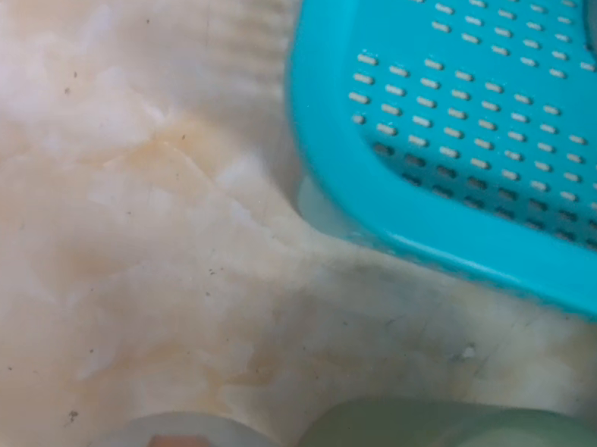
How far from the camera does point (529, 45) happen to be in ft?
0.952

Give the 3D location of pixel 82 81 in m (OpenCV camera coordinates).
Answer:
(-0.088, -0.054, 0.202)

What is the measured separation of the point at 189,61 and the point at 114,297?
99 millimetres

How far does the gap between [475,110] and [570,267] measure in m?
0.151

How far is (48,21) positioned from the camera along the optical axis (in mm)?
202

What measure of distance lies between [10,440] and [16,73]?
0.442 feet

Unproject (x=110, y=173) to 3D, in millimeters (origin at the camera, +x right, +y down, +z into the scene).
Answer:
(-76, -19, 197)

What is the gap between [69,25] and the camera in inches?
8.08

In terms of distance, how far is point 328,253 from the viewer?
0.225m

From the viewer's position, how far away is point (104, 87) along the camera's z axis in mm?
205

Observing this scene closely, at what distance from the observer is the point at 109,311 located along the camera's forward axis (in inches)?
7.28

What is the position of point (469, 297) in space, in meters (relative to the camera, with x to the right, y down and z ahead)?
(0.071, 0.032, 0.246)

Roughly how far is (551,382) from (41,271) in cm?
22.4

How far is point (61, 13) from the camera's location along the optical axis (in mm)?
205

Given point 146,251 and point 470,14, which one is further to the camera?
point 470,14

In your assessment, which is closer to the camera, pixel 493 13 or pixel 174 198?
pixel 174 198

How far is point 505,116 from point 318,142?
0.182m

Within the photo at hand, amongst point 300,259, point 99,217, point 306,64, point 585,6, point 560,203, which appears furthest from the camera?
point 585,6

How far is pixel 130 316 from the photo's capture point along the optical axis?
18.8 cm

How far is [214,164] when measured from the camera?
21.5 centimetres

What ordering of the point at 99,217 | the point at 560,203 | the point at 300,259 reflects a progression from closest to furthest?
the point at 99,217, the point at 300,259, the point at 560,203

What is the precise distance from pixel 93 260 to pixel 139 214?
2.5 cm

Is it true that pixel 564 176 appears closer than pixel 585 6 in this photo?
Yes
